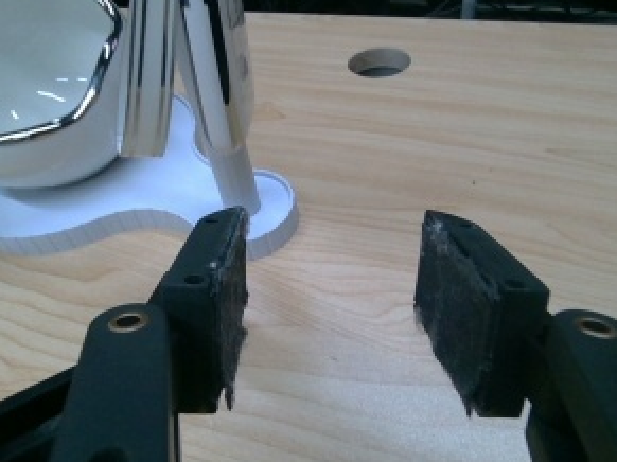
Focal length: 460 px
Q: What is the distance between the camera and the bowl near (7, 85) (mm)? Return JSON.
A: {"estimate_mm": 292}
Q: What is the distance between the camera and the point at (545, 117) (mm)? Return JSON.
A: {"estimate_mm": 298}
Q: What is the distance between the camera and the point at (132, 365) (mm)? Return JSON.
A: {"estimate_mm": 60}
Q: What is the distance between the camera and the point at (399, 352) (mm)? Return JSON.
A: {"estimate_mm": 199}
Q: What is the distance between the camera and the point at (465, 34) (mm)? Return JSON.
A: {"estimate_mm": 388}
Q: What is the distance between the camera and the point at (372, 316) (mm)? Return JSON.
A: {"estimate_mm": 212}
